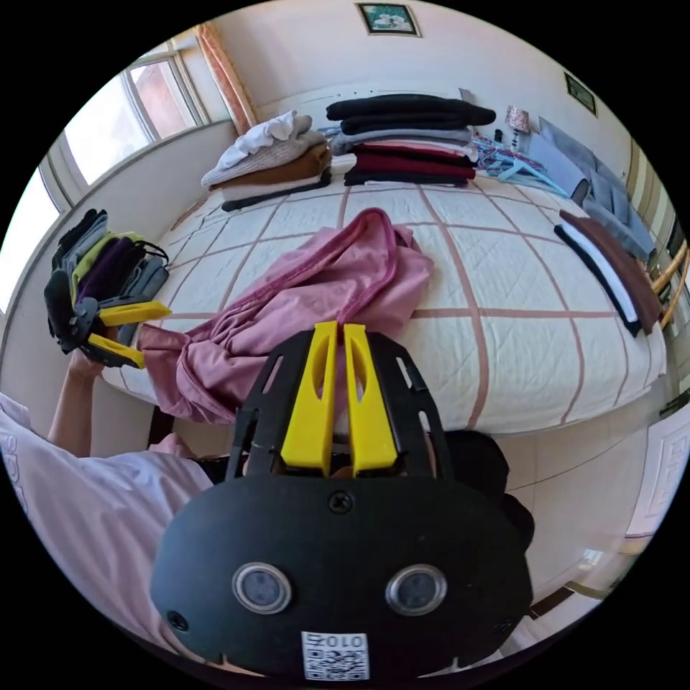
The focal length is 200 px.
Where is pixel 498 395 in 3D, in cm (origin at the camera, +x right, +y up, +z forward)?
(18.8, -5.2, 20.1)

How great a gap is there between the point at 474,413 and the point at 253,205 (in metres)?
0.80

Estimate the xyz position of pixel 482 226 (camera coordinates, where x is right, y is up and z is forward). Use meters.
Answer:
(0.283, 0.259, 0.307)

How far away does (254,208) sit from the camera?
1.685 feet

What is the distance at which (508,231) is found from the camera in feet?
0.95

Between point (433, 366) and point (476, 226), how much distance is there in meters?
0.33

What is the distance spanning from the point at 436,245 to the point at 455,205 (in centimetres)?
20.7

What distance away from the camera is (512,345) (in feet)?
0.68

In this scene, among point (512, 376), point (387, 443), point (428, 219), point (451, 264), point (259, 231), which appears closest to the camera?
point (387, 443)

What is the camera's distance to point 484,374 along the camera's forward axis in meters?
0.21

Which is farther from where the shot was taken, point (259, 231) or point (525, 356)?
point (259, 231)

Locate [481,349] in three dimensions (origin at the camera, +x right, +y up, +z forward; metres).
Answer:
(0.168, 0.004, 0.214)

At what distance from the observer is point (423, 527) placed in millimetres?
38

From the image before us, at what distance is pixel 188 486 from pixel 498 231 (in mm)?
707

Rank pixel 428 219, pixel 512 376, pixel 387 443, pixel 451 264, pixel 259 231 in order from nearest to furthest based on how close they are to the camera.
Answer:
pixel 387 443 → pixel 512 376 → pixel 451 264 → pixel 428 219 → pixel 259 231

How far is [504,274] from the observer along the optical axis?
0.809 ft

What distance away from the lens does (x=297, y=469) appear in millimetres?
60

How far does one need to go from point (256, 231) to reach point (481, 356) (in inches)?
21.23

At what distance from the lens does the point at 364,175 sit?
442 millimetres

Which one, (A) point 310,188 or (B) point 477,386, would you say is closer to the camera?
(B) point 477,386

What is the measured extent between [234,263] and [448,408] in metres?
0.47

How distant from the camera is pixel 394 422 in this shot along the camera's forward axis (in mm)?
71

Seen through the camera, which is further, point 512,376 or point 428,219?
point 428,219
